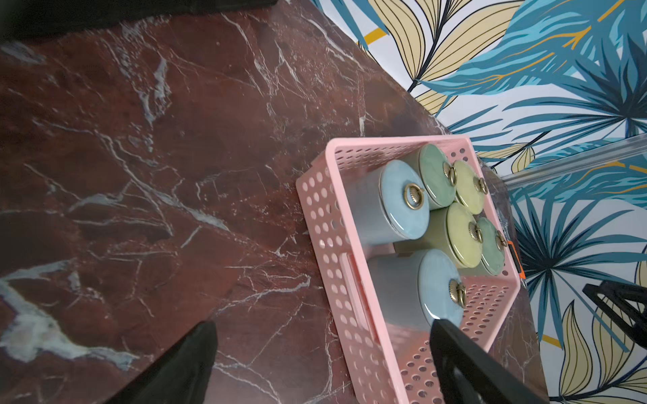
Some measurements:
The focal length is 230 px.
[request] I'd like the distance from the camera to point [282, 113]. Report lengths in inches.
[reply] approx. 11.0in
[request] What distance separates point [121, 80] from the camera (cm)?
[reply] approx. 19.0cm
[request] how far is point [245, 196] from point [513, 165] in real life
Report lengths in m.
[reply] approx. 0.856m
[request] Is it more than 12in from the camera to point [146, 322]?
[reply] nope
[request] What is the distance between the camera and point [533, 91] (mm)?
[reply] approx. 502mm
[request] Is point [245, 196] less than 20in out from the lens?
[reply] yep
